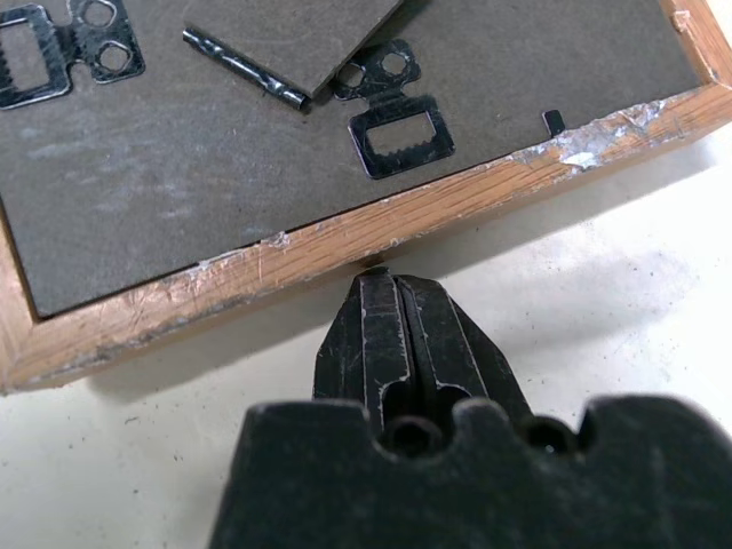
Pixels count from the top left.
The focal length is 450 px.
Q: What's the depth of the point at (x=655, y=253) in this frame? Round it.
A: ~0.13 m
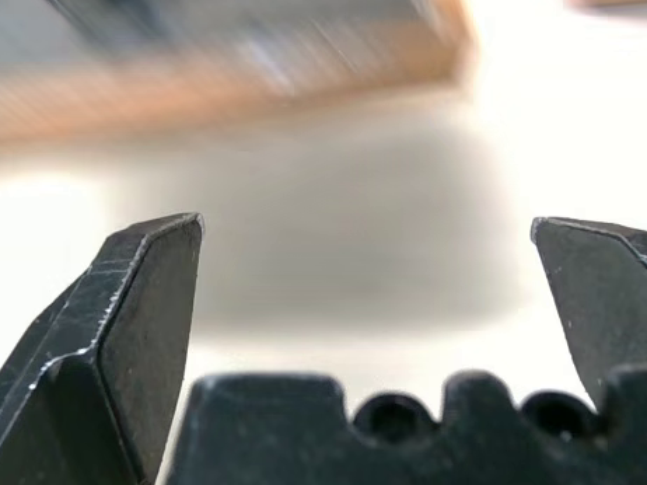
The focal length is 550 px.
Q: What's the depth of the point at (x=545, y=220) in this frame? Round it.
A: ~0.10 m
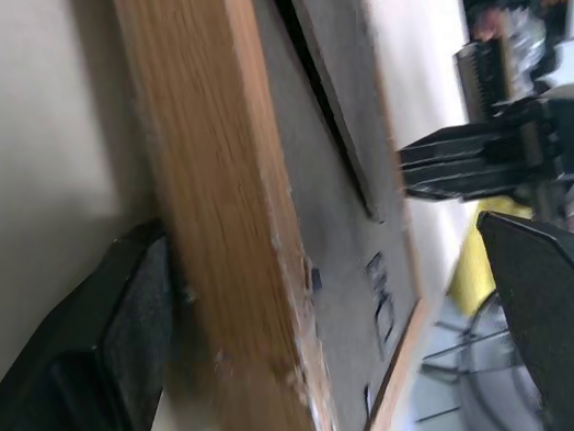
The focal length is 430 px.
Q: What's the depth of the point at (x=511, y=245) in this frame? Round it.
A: ~0.09 m
